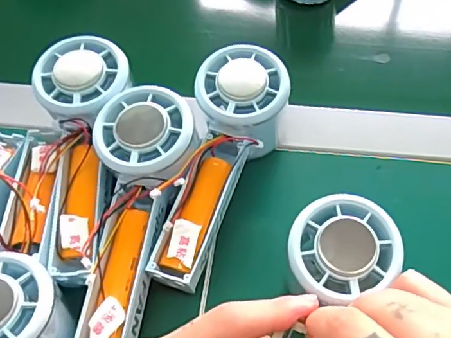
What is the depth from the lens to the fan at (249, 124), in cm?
31.1
